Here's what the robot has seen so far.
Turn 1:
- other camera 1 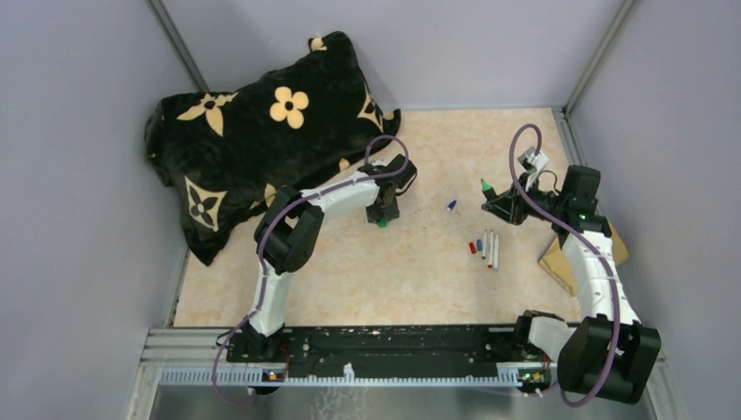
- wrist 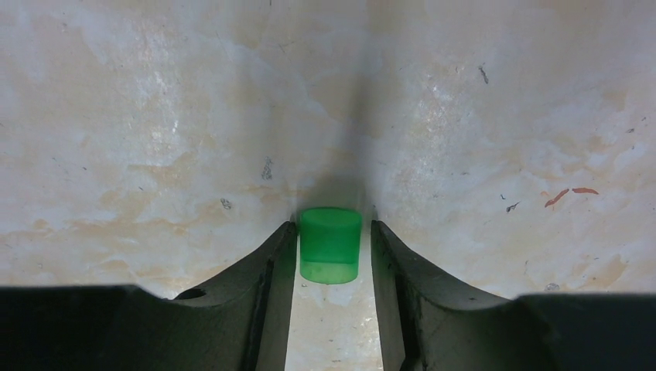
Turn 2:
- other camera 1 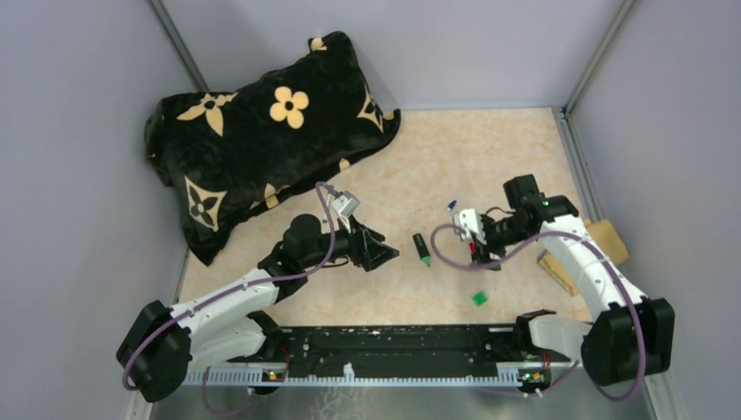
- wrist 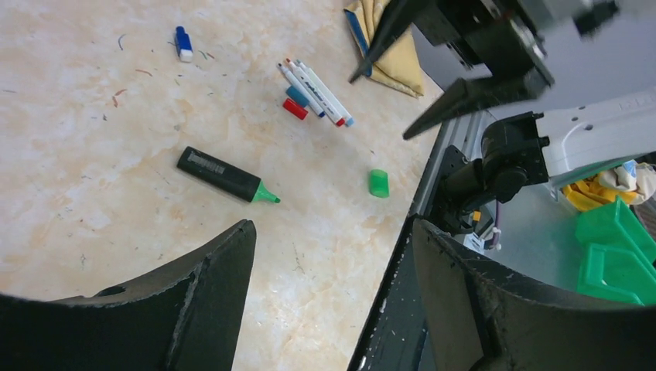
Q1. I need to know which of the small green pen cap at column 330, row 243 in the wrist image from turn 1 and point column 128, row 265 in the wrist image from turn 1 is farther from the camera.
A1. point column 128, row 265 in the wrist image from turn 1

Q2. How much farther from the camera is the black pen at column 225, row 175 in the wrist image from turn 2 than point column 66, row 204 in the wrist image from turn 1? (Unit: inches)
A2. 6.3

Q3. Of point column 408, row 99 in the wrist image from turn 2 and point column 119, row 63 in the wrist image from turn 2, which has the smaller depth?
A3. point column 119, row 63 in the wrist image from turn 2

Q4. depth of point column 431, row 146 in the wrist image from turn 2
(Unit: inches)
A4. 21.5

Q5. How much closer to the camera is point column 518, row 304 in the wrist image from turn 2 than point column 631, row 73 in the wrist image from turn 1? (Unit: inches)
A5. 2.3

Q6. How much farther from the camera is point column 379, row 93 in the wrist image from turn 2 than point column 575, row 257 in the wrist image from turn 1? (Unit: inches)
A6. 14.4

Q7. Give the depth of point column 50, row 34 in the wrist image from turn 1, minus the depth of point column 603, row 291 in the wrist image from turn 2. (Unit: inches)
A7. -16.9

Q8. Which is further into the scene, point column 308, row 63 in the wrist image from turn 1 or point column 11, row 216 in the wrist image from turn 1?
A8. point column 11, row 216 in the wrist image from turn 1

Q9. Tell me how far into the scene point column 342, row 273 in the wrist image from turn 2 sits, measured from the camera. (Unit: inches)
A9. 13.7

